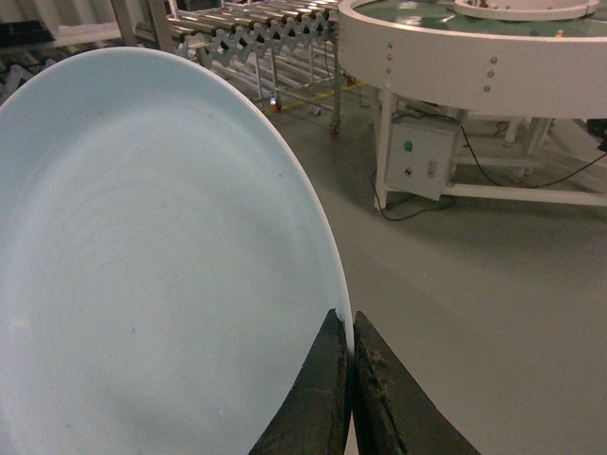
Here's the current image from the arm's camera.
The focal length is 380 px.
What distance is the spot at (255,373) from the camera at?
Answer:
approx. 0.116 m
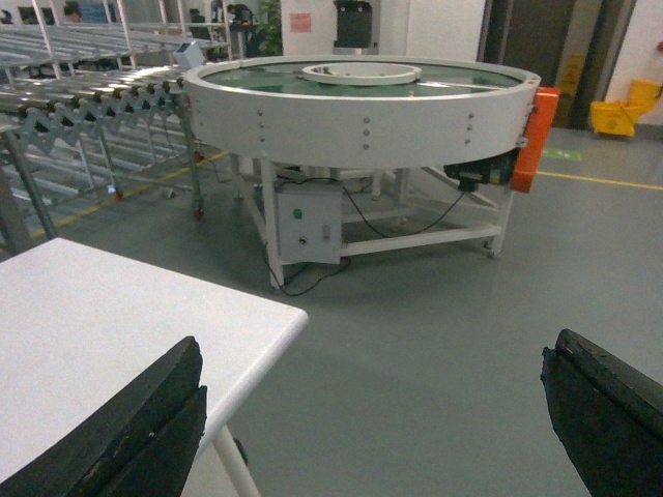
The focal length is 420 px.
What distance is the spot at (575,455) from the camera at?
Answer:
approx. 0.090 m
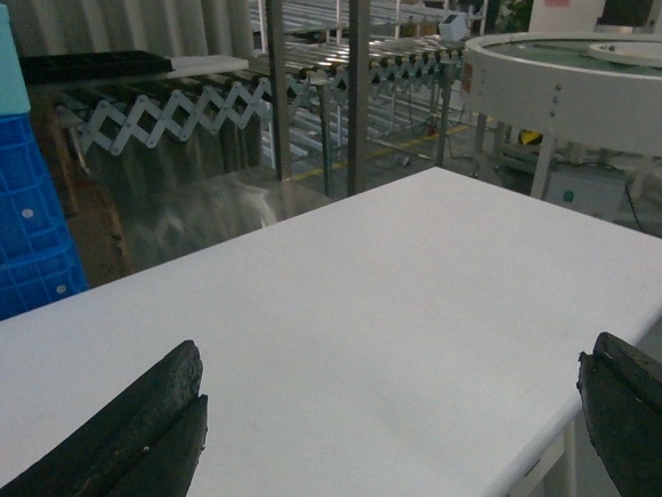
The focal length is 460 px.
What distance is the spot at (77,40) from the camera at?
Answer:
approx. 1.844 m
